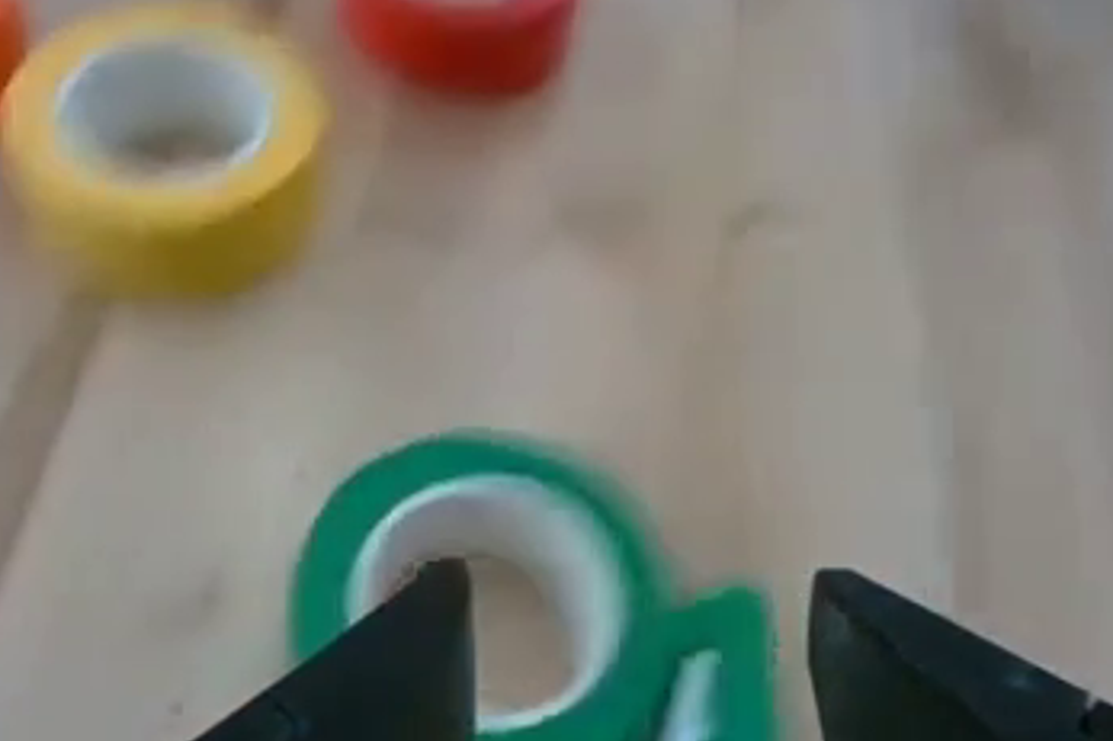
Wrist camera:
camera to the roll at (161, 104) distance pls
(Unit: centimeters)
21.8
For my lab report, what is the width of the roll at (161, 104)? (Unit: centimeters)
5.8
